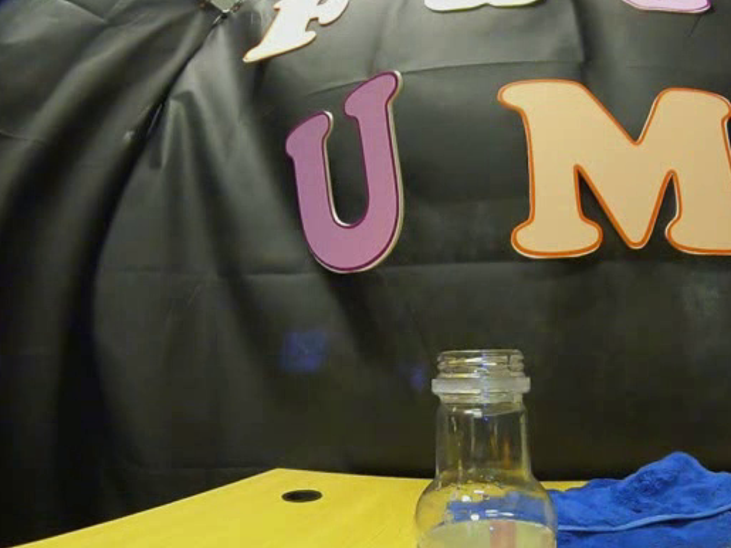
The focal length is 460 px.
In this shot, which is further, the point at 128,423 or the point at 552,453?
the point at 128,423

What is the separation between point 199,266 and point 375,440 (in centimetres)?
44.9

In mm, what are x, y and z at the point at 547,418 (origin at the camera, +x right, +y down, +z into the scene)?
(224, 202, 505)

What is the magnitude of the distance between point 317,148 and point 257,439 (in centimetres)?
52.5

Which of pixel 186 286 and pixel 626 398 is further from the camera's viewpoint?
pixel 186 286

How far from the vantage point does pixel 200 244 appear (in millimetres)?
775

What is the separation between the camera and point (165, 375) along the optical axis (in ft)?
2.424

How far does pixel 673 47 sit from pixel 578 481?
0.780 meters

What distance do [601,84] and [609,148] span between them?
0.444 ft

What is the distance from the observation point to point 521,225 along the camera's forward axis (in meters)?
0.555

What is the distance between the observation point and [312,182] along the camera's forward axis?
70.4 cm

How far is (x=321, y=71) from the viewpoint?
0.764 meters

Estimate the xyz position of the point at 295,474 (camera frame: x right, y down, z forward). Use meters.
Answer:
(-0.123, 0.340, 0.637)

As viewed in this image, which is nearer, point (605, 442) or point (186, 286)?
point (605, 442)

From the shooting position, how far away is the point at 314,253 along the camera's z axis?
67.9 cm

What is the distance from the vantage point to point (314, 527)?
420 millimetres

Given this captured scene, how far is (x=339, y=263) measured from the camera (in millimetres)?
656

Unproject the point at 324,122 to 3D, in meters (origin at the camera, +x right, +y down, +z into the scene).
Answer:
(-0.080, -0.285, 0.721)

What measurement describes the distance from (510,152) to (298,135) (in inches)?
13.86

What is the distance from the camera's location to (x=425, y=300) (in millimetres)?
593

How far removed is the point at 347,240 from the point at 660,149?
458 mm
